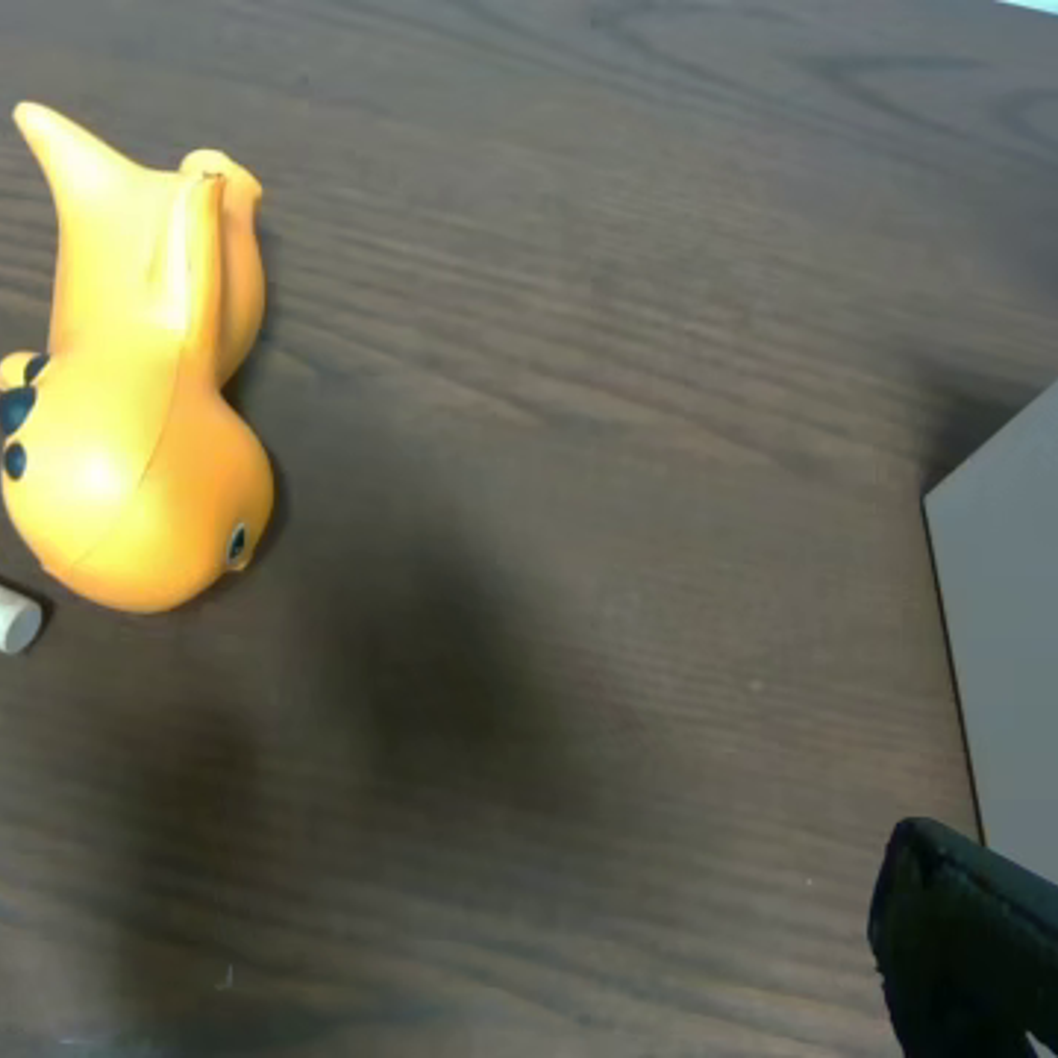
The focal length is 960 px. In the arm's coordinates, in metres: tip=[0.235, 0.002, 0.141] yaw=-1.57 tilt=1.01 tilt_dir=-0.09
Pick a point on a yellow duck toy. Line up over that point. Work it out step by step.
Yellow duck toy: at (139, 468)
Where the gripper would land: (304, 1004)
Gap right in the picture ≈ -0.050 m
Gap up in the picture ≈ 0.105 m
Picture right, in the arm's axes = (cos(yaw), sin(yaw)) = (cos(-1.57), sin(-1.57)) = (0.001, -1.000)
Picture up, in the arm's axes = (-sin(yaw), cos(yaw)) = (1.000, 0.001)
Move = gap right × picture right + gap up × picture up = -0.050 × (0.001, -1.000) + 0.105 × (1.000, 0.001) = (0.105, 0.050) m
New position = tip + move = (0.235, 0.002) + (0.105, 0.050) = (0.340, 0.052) m
Length of the move = √(0.105² + 0.050²) = 0.116 m
Lined up before moving (within 0.02 m)? 0.116 ≥ 0.02, so no
